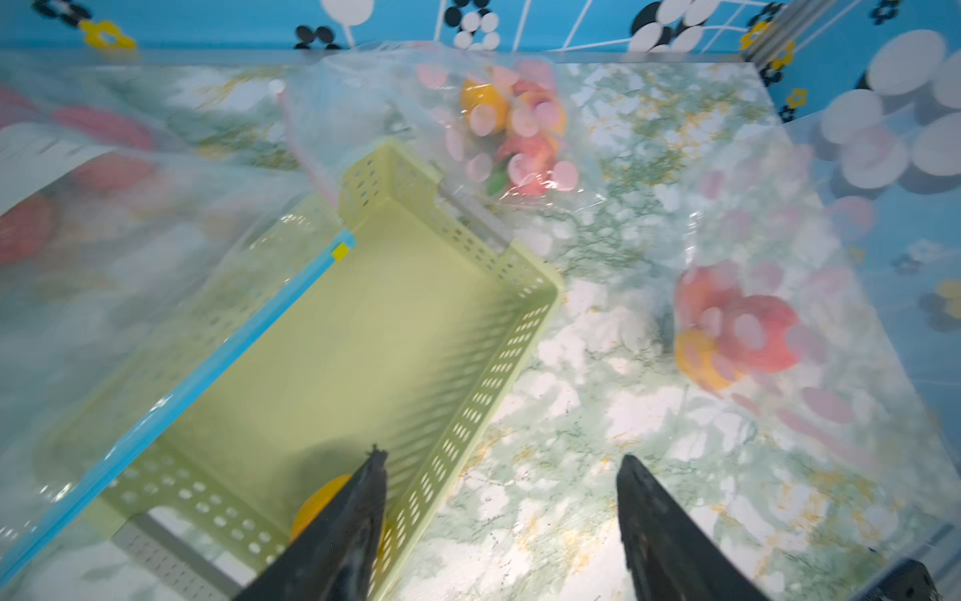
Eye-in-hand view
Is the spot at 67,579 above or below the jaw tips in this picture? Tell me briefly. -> In the picture, the spot at 67,579 is below the jaw tips.
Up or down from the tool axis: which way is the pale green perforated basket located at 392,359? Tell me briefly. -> The gripper should go down.
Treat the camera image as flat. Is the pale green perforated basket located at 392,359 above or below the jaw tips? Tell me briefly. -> In the camera image, the pale green perforated basket located at 392,359 is above the jaw tips.
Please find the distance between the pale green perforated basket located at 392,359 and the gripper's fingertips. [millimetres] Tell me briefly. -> About 254 mm.
